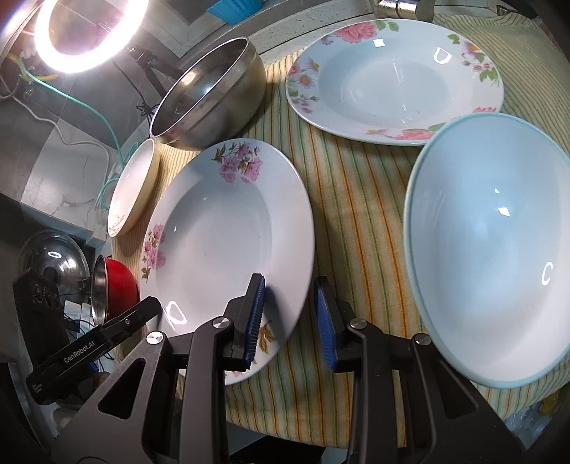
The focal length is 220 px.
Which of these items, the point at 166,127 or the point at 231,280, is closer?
the point at 231,280

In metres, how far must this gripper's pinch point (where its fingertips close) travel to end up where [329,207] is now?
0.058

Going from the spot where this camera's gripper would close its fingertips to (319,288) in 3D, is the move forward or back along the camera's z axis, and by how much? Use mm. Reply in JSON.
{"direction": "back", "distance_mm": 27}

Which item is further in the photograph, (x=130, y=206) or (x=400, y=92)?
(x=130, y=206)

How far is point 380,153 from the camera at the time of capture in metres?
0.137

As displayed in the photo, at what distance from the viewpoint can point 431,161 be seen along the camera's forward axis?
68 millimetres

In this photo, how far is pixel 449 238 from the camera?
76 millimetres

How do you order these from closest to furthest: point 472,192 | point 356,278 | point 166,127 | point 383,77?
point 472,192
point 356,278
point 383,77
point 166,127

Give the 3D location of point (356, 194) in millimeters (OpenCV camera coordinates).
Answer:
(46, -20, 137)

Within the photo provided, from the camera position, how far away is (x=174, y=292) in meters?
0.185

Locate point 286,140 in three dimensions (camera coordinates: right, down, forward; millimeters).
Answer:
(1, -73, 178)

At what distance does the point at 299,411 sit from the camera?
110mm

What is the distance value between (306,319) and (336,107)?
153 mm

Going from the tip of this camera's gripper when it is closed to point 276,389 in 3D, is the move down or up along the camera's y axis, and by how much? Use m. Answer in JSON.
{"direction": "down", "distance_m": 0.078}

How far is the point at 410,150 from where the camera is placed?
12.6 centimetres

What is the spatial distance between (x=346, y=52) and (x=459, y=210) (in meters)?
0.182

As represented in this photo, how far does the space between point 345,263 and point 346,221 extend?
0.088 feet

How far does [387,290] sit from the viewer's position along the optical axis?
112 mm

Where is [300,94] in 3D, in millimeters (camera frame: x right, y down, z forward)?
(12, -104, 151)

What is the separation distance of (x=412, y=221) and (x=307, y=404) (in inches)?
5.15

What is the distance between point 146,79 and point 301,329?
584 mm

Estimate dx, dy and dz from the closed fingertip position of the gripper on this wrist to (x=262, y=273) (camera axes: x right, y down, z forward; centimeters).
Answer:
(-1.7, -0.5, 1.6)

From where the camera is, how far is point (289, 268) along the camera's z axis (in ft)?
0.382

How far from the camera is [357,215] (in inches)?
5.23

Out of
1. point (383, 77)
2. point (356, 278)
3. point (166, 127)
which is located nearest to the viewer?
point (356, 278)

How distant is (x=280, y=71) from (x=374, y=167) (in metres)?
0.192
